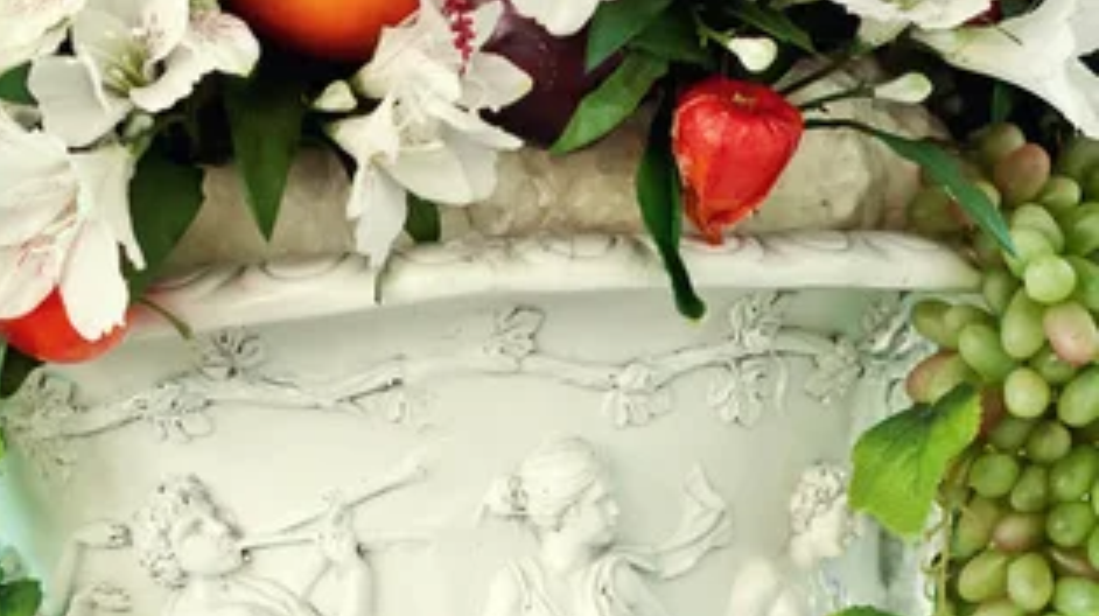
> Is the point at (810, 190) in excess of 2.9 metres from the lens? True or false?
False.
